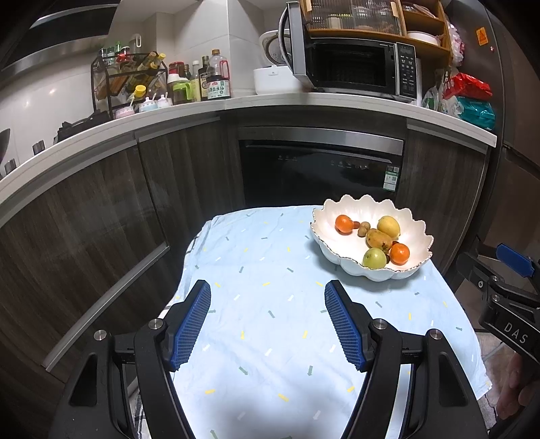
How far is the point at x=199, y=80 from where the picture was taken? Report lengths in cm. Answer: Looks like 71.7 cm.
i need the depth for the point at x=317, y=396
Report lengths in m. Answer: 0.199 m.
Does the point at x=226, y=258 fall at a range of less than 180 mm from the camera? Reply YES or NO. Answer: NO
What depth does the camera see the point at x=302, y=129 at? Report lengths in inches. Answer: Its depth is about 24.1 in.
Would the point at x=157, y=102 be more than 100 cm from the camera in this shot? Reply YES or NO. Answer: NO
